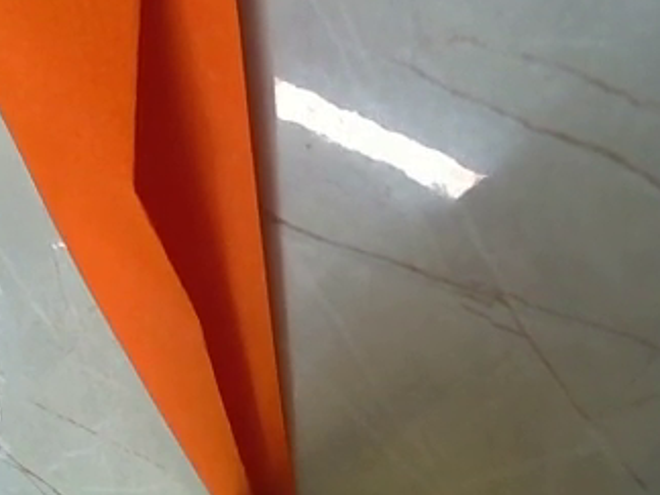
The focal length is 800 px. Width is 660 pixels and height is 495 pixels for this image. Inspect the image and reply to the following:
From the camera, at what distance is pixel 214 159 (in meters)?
0.073

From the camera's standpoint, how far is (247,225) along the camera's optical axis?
0.075 meters

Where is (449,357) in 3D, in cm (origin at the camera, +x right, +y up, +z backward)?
(1.0, -1.0, -7.1)

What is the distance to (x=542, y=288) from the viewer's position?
0.212ft

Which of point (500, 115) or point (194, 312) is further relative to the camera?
point (194, 312)

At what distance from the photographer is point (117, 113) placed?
0.077 metres

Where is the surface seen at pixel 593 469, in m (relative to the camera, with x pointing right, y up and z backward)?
(0.022, -0.018, -0.069)

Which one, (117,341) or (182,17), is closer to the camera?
(182,17)

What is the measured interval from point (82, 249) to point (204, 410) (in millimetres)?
23

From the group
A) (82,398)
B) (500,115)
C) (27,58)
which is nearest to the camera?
(500,115)

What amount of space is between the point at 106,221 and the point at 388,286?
3.2cm

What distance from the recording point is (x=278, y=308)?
0.079 meters

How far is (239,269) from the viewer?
3.04 inches

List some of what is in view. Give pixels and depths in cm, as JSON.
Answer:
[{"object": "narrow folded plane", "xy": [141, 108], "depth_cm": 7.5}]

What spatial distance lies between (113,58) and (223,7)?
14 millimetres

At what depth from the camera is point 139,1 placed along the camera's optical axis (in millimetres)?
70

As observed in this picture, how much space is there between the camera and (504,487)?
0.242 feet

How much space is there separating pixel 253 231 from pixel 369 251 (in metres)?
0.011
